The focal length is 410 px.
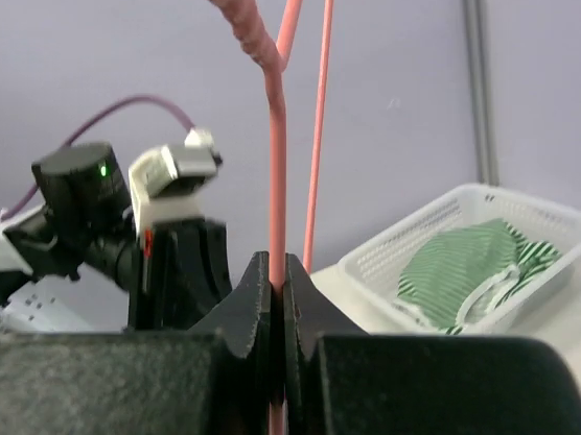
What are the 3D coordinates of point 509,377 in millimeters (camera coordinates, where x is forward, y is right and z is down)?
(32, 17, 12)

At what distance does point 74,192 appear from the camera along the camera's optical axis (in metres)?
0.309

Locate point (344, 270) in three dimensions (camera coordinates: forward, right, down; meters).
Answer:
(0.692, 0.090, 0.089)

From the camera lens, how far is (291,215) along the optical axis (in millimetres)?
859

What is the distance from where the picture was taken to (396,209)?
3.017 feet

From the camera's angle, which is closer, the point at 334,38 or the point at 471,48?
the point at 334,38

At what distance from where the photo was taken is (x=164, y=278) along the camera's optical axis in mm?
295

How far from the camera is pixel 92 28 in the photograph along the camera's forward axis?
0.619m

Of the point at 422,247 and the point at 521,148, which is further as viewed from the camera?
the point at 521,148

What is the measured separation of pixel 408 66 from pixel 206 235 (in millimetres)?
638

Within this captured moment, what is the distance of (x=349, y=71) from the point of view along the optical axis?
76.1cm

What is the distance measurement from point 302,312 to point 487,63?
868 millimetres

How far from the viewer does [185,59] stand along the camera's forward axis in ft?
2.211

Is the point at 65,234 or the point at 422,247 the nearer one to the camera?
the point at 65,234

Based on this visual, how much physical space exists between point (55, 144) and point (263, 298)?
708 millimetres

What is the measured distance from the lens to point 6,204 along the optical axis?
0.696 meters

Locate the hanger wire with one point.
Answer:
[276,154]

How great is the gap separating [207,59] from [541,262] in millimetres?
612
